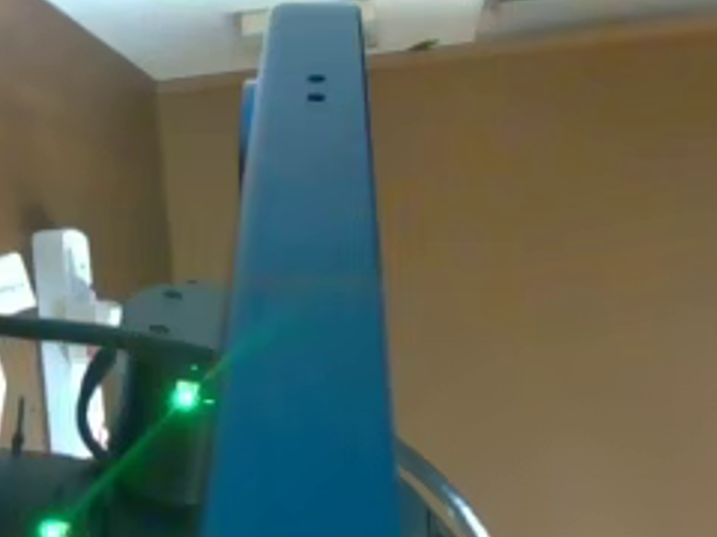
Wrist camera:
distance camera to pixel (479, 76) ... 108.3 centimetres
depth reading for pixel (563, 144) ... 106.7 centimetres
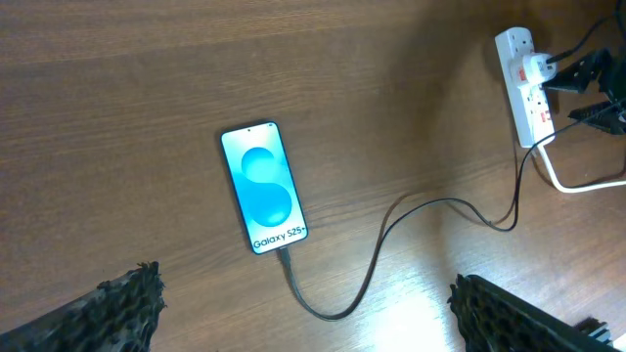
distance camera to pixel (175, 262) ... 37.1 centimetres
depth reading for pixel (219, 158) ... 39.6 centimetres
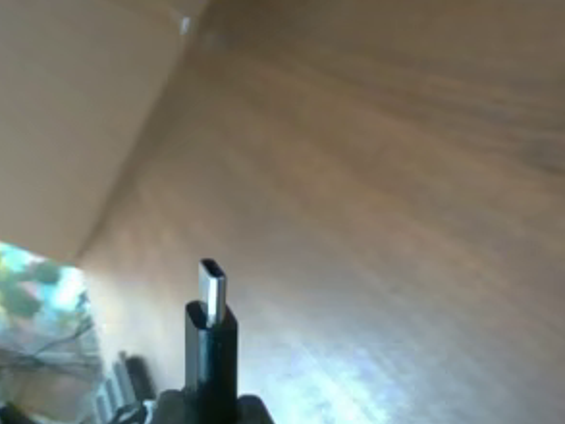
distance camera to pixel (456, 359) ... 32.1 centimetres
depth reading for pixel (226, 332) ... 9.0 centimetres
